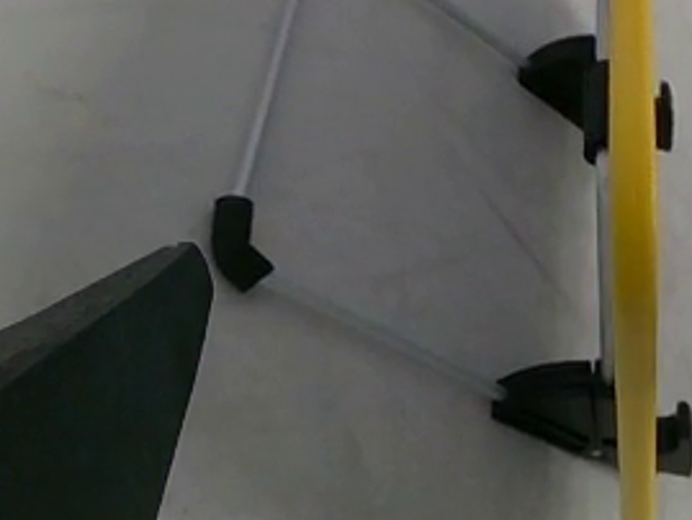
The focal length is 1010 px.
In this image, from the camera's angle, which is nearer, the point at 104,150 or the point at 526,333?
the point at 104,150

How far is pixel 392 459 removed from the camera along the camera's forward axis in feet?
0.941

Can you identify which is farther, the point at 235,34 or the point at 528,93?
the point at 528,93

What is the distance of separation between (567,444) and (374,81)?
13.7cm

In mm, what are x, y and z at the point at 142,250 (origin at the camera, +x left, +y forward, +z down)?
(50, 265, -3)

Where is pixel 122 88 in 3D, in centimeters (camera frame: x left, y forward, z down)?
(5.9, 28.0, -4.6)

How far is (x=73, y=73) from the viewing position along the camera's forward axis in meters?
0.272

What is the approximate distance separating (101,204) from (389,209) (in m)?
0.097

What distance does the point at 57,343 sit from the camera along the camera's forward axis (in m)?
0.110

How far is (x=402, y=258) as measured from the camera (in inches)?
12.63

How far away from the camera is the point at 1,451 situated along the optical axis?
0.327ft

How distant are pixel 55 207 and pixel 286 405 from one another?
7.6 centimetres

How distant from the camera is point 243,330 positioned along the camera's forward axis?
0.900ft

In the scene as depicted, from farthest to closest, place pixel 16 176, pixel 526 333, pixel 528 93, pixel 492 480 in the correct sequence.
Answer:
pixel 528 93 > pixel 526 333 > pixel 492 480 > pixel 16 176

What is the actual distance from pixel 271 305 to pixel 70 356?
0.171m

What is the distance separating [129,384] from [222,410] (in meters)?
0.135

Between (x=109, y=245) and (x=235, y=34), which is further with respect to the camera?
(x=235, y=34)

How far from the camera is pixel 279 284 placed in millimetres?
287

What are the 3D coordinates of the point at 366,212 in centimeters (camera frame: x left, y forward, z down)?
(-0.7, 31.9, -1.5)

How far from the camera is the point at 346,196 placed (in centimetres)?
31.6

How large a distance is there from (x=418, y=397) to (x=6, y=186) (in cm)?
12.7

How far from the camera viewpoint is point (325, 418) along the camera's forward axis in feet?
0.916

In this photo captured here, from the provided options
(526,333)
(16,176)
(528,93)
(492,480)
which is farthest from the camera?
(528,93)
